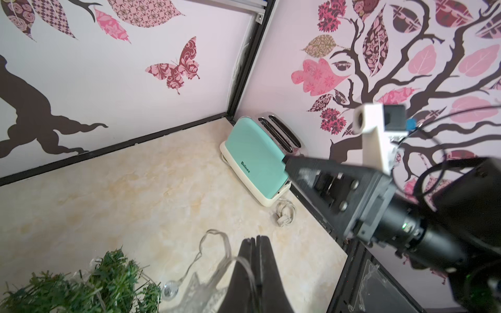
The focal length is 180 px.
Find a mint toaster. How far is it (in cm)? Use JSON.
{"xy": [261, 140], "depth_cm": 54.0}
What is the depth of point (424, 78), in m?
0.417
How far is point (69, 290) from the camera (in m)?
0.172
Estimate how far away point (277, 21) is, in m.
0.607
